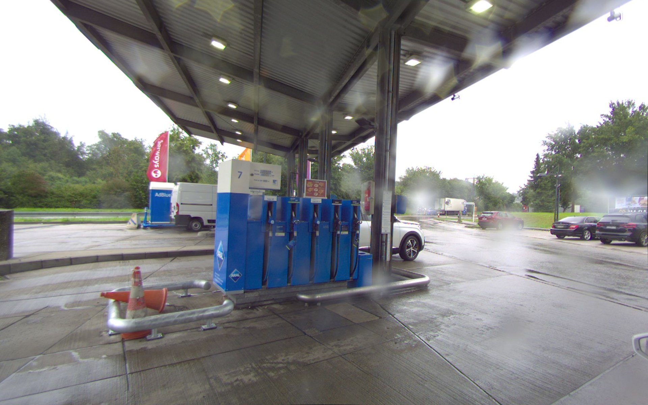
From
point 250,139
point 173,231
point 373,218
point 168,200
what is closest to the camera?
point 373,218

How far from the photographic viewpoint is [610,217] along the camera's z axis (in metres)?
16.9

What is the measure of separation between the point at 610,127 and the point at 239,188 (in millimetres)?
56875

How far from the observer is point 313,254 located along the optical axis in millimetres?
5315

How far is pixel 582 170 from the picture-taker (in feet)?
146

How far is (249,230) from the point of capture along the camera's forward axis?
4761mm

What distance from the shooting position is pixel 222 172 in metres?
4.61

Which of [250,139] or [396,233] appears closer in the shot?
[396,233]

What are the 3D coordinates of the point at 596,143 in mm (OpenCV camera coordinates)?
(34829, -7592, 42929)

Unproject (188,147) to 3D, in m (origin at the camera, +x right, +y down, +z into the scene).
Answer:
(-16.93, -6.72, 40.67)

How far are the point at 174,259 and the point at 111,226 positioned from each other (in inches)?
457

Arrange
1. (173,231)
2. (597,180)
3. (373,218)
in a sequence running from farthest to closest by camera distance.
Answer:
(597,180)
(173,231)
(373,218)

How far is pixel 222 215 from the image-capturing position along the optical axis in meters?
4.63

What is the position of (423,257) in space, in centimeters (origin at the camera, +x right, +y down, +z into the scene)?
(275, 142, 946)

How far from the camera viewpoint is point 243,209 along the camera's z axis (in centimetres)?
468

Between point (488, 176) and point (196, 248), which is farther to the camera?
point (488, 176)

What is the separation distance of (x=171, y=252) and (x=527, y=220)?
40.4 meters

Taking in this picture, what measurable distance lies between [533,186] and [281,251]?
50574mm

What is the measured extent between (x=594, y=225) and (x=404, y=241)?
14.5m

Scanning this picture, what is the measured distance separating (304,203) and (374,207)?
1672 mm

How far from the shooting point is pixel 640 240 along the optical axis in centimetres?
1653

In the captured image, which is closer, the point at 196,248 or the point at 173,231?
the point at 196,248

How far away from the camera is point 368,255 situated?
19.6 ft
